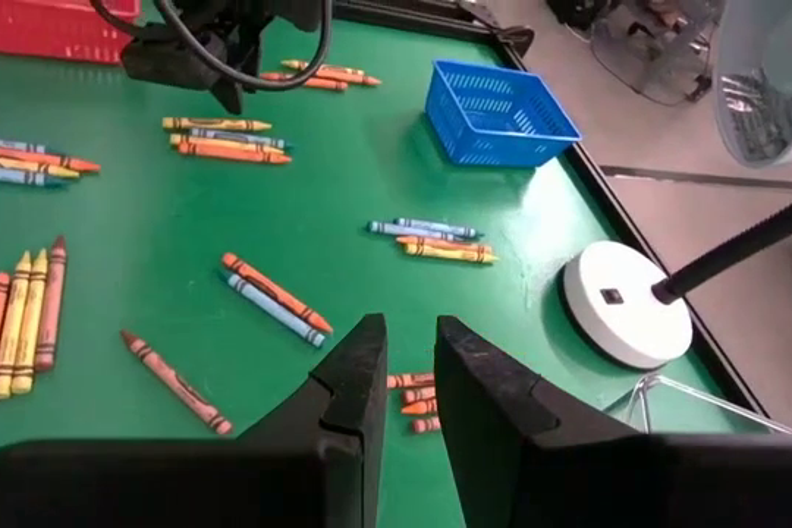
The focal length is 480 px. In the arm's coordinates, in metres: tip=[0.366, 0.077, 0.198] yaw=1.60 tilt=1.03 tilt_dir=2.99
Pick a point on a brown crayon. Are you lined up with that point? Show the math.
Brown crayon: pixel (172, 377)
Where the gripper would land if lowered vertically: (286, 503)
Offset right in the image ≈ -0.075 m
Offset up in the image ≈ 0.062 m
Image right, in the arm's axes = (cos(yaw), sin(yaw)) = (cos(1.60), sin(1.60)) = (-0.029, 1.000)
Image up, in the arm's axes = (-sin(yaw), cos(yaw)) = (-1.000, -0.029)
Move = offset right × image right + offset up × image up = -0.075 × (-0.029, 1.000) + 0.062 × (-1.000, -0.029) = (-0.060, -0.077) m
Goal = tip + move = (0.366, 0.077) + (-0.060, -0.077) = (0.306, 0.000) m
Length of the move = √((-0.060)² + (-0.077)²) = 0.098 m
Lined up (within 0.02 m)? 0.098 ≥ 0.02, so no
